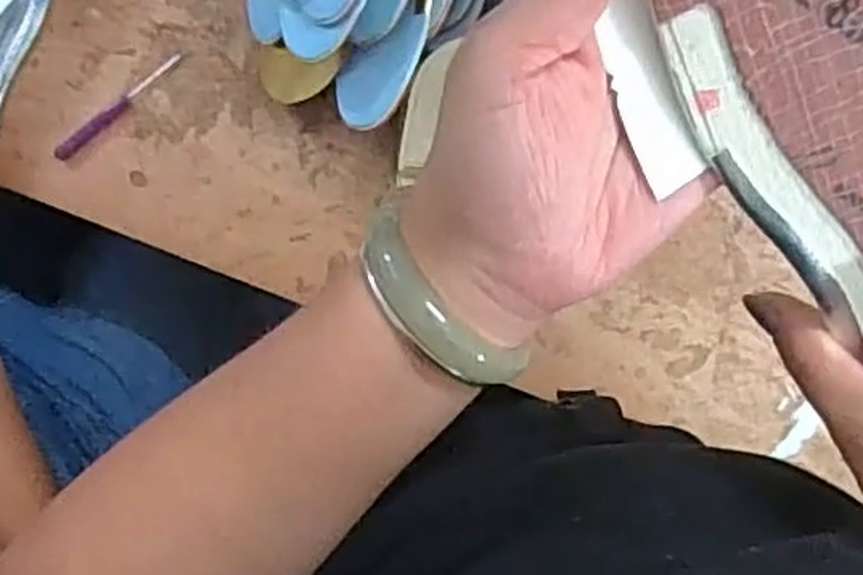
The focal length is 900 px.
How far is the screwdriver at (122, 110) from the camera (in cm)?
70.3
